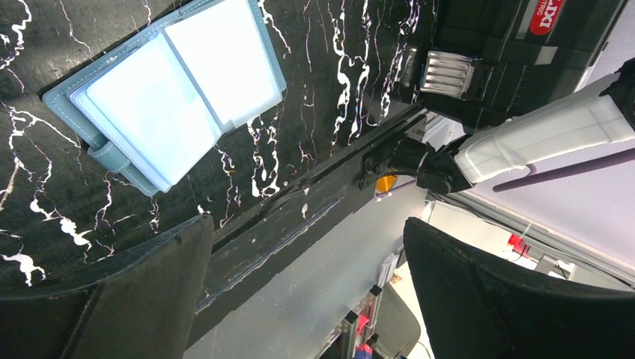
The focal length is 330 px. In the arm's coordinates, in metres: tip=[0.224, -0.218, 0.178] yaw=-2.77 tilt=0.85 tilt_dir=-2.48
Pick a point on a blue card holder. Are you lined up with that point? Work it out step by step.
Blue card holder: pixel (150, 104)
Spot straight below the gripper: (155, 120)
Error right in the image ≈ 0.000 m
Error up in the image ≈ 0.012 m
Image right, in the arm's axes = (cos(yaw), sin(yaw)) = (cos(-2.77), sin(-2.77)) = (-0.932, -0.363)
Image up, in the arm's axes = (-sin(yaw), cos(yaw)) = (0.363, -0.932)
Move = error right × image right + error up × image up = 0.000 × (-0.932, -0.363) + 0.012 × (0.363, -0.932) = (0.004, -0.011) m
New position = tip + move = (0.224, -0.218) + (0.004, -0.011) = (0.228, -0.229) m
Length of the move = √(0.004² + (-0.011)²) = 0.012 m
Lined up (within 0.02 m)? 0.012 < 0.02, so yes
